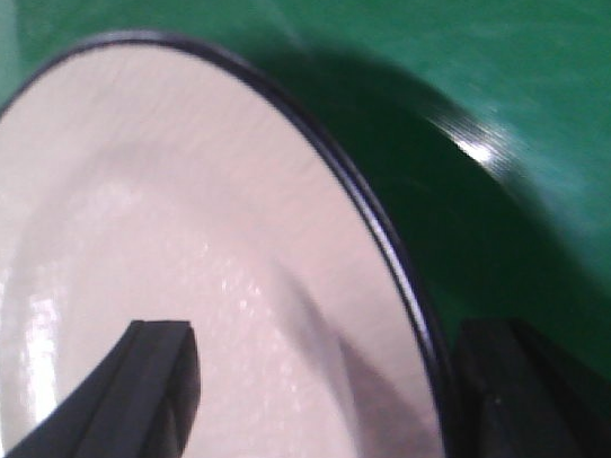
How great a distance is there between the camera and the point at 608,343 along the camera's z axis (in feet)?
0.40

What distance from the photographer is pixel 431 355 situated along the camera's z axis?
98mm

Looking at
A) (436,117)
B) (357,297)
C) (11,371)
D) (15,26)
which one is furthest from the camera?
(15,26)

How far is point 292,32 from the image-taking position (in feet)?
0.55

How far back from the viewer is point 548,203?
128 mm

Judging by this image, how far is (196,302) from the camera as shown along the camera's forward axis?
16.5cm

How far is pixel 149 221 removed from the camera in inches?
6.74

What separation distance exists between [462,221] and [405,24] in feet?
0.20

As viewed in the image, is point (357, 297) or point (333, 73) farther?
point (333, 73)

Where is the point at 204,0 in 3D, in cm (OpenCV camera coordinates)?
(-3.7, -8.4, 20.7)

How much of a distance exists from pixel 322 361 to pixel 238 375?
0.113 feet

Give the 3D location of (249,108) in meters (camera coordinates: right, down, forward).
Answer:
(-0.013, -0.027, 0.126)

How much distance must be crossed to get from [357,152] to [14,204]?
12.9cm

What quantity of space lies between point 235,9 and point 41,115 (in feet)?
0.23

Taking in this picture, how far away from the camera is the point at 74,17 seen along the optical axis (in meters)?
0.27

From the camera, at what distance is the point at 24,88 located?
182mm

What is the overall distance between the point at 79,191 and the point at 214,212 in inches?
2.37

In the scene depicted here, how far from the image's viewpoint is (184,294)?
0.17m

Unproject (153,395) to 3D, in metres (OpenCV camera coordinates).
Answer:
(-0.022, 0.024, 0.084)

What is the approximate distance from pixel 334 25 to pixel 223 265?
0.08 meters

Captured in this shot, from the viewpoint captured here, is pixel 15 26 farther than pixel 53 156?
Yes

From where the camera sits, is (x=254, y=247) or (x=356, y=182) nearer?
(x=356, y=182)

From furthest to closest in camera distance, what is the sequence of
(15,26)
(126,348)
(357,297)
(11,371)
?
(15,26) → (11,371) → (357,297) → (126,348)
